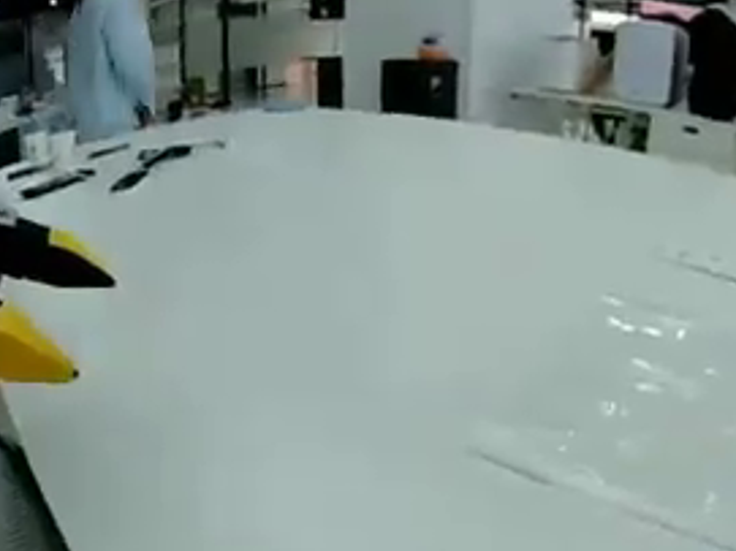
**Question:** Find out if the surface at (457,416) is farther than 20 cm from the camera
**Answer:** yep

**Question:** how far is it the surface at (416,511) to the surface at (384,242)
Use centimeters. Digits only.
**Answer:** 37.5

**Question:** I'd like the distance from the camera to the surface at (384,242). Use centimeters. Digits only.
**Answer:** 59.9

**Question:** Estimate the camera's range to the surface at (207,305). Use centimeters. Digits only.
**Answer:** 47.9

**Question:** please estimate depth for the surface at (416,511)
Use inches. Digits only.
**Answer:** 10.0

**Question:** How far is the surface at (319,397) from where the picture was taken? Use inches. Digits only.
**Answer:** 13.6

